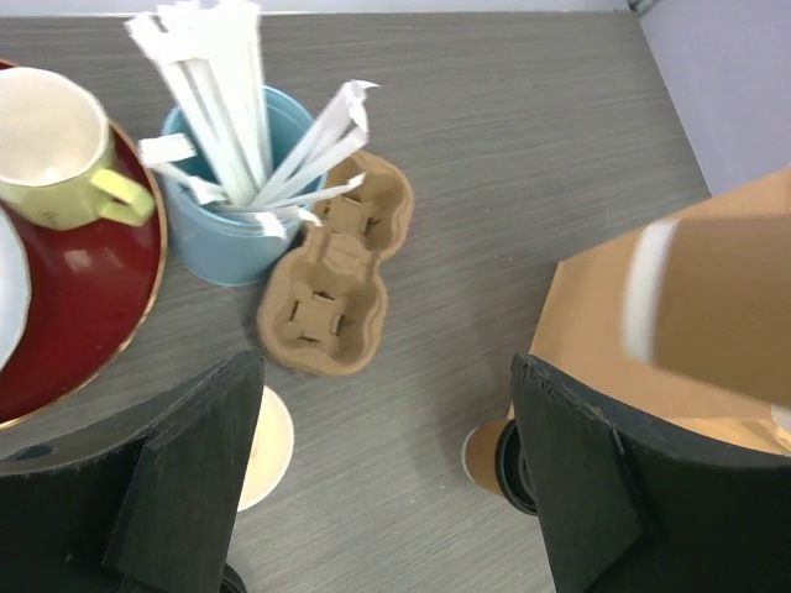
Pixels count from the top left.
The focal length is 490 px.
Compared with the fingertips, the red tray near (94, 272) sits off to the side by 24.5 centimeters to the left.
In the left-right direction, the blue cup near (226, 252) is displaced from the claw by 12.1 centimeters to the left.
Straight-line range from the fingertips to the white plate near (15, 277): 33.5 centimeters.
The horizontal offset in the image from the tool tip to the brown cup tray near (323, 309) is 6.4 centimeters to the left.
